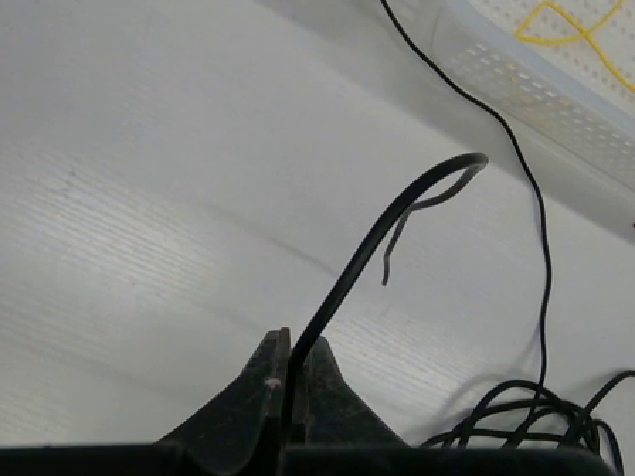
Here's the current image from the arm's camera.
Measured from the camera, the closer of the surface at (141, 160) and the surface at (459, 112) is the surface at (141, 160).
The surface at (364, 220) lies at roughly 374 mm from the camera.
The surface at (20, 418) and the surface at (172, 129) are 190 mm apart.
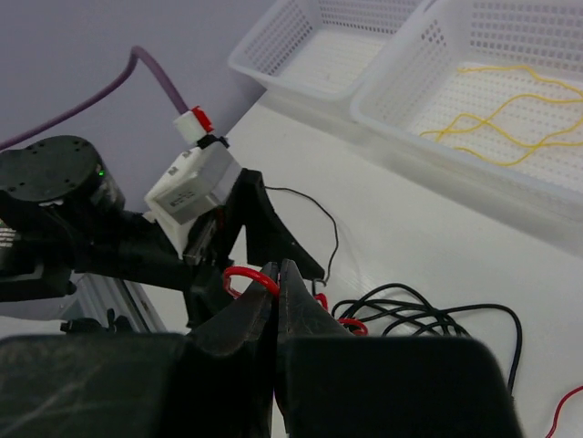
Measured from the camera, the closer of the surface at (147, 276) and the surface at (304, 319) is the surface at (304, 319).
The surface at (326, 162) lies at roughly 624 mm from the camera.
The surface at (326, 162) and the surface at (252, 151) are 180 mm apart.
